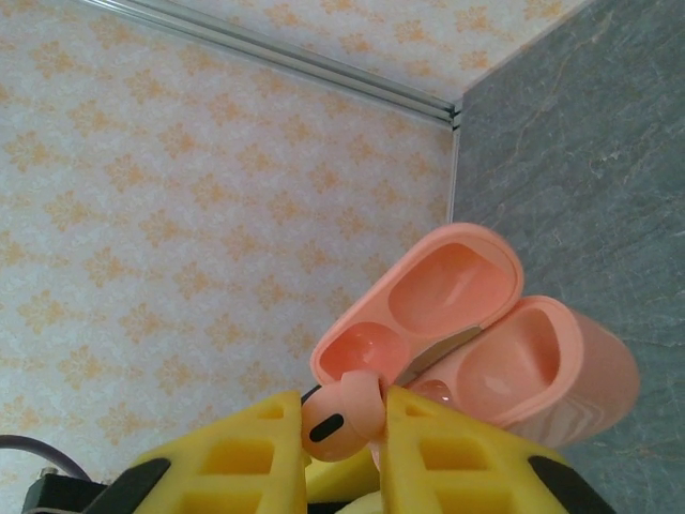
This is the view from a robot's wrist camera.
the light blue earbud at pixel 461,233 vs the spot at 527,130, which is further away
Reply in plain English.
This photo doesn't show any light blue earbud.
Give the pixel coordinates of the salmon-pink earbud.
343,418
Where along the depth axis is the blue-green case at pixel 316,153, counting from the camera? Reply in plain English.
I don't see a blue-green case.
